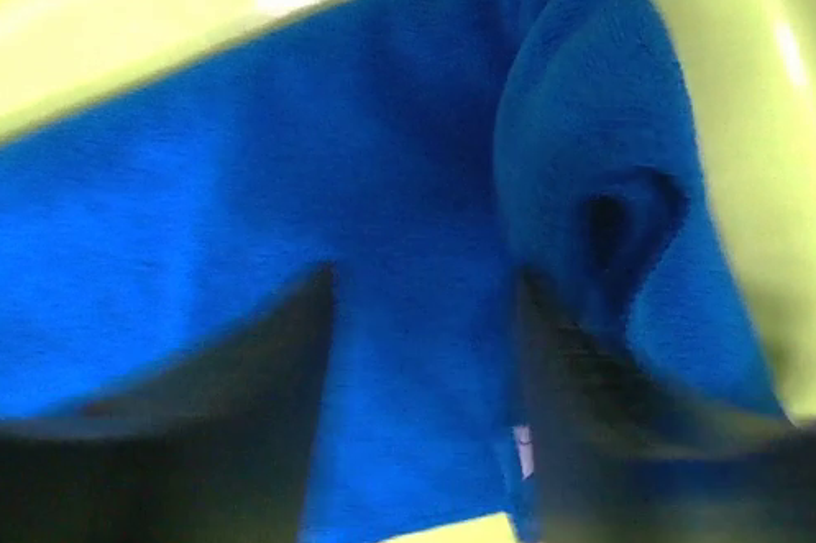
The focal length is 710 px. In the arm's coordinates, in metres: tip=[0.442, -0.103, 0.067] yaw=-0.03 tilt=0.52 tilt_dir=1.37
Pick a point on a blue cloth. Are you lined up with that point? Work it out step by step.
Blue cloth: at (432, 140)
Where the gripper would land: (421, 255)
Gap right in the image ≈ 0.002 m
Gap up in the image ≈ 0.028 m
Image right, in the arm's axes = (cos(yaw), sin(yaw)) = (cos(-0.03), sin(-0.03)) = (1.000, -0.030)
Image up, in the arm's axes = (-sin(yaw), cos(yaw)) = (0.030, 1.000)
Move = gap right × image right + gap up × image up = 0.002 × (1.000, -0.030) + 0.028 × (0.030, 1.000) = (0.003, 0.028) m
New position = tip + move = (0.442, -0.103) + (0.003, 0.028) = (0.445, -0.075) m
Length of the move = √(0.003² + 0.028²) = 0.028 m
Lined up (within 0.02 m)? 0.028 ≥ 0.02, so no
